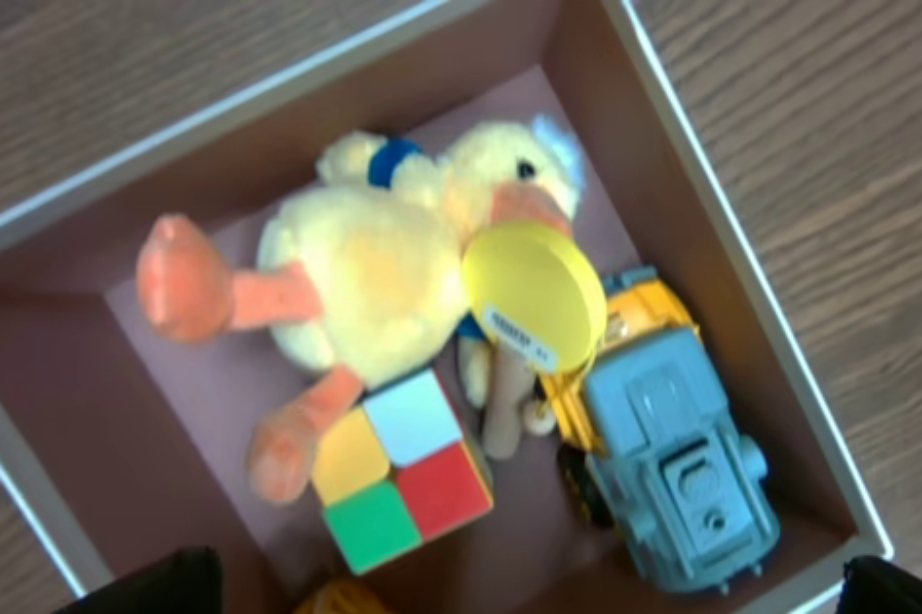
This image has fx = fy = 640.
The gap between the jaw tips and the box at pixel 100,418 is about 166 millimeters.
